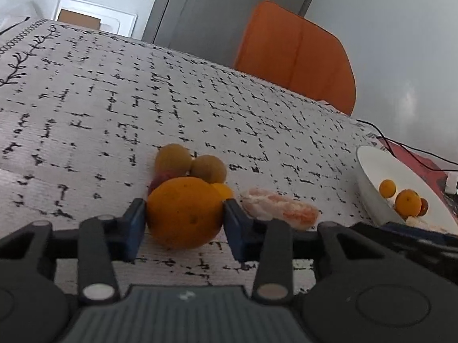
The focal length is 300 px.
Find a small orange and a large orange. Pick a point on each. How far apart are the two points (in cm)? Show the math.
Small orange: at (407, 202), depth ~ 28.7 cm
Large orange: at (183, 207), depth ~ 13.2 cm
Offset across the image ~ 28.0 cm
Depth offset = 28.7 - 13.2 = 15.5 cm
Distance = sqrt(offset across the image**2 + depth offset**2) = sqrt(28.0**2 + 15.5**2) = 32.0 cm
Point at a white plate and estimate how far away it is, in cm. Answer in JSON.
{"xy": [378, 164], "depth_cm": 35.1}
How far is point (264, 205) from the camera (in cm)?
21.0
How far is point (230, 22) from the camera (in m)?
1.657
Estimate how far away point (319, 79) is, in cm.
86.3
